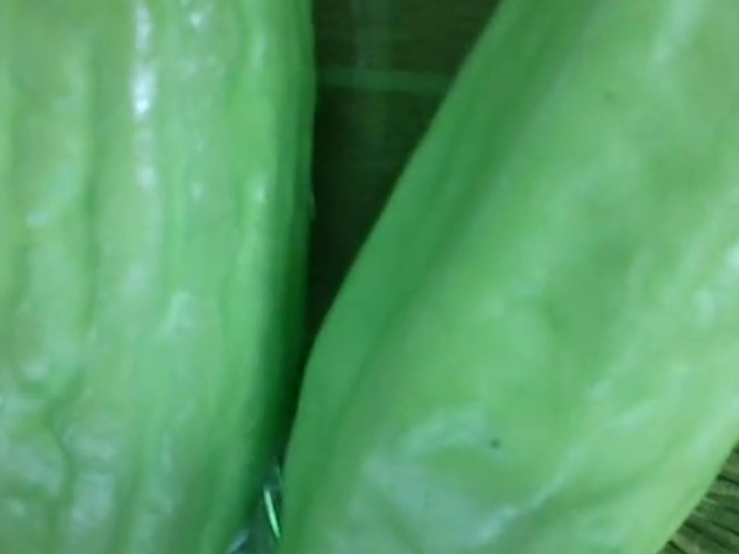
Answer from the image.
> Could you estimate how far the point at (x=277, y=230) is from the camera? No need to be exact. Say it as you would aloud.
One hundred fifty-eight millimetres
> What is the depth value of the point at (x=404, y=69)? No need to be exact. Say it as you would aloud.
One hundred eighty millimetres
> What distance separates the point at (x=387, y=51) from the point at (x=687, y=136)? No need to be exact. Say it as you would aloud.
Sixty-five millimetres
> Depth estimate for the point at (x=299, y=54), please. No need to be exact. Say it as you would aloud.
One hundred fifty-six millimetres
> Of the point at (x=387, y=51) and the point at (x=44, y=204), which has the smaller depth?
The point at (x=44, y=204)
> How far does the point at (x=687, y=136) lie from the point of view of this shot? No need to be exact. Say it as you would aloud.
One hundred twenty-five millimetres
